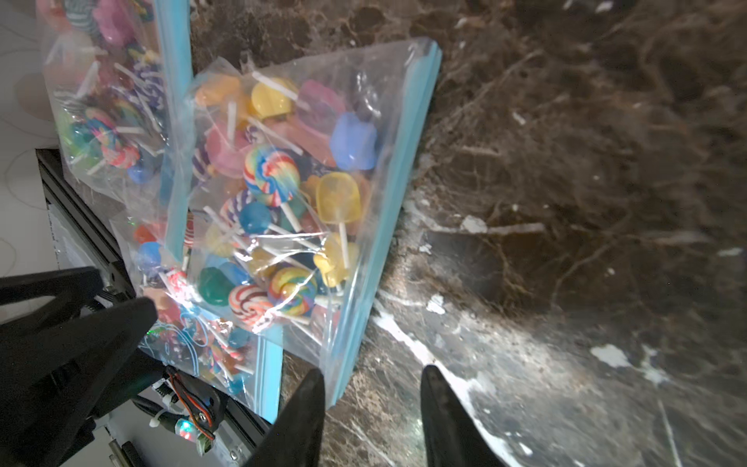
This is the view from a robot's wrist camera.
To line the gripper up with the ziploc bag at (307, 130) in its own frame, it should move 2.8 centimetres left and 7.4 centimetres up.
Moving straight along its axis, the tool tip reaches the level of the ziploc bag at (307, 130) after 5.3 centimetres.
